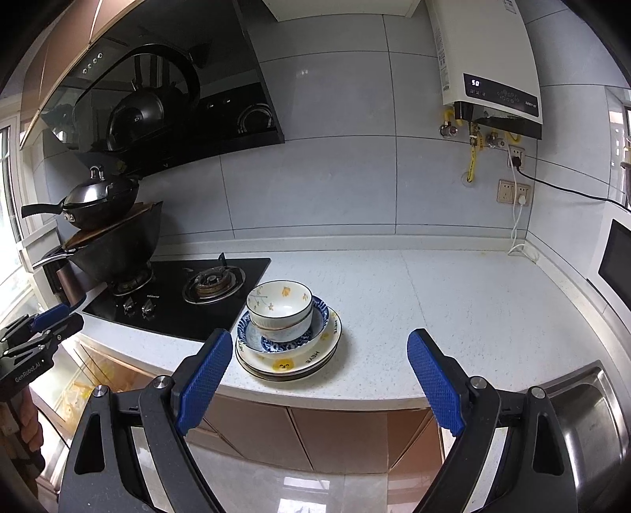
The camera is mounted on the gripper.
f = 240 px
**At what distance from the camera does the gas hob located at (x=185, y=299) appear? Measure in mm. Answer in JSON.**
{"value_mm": 606}

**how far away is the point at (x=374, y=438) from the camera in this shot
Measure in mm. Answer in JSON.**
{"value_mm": 443}

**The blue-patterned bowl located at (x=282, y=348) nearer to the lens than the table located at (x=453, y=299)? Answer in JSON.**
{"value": true}

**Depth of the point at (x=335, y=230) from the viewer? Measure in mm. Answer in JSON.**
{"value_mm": 794}

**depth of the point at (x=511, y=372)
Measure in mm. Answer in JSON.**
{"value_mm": 310}

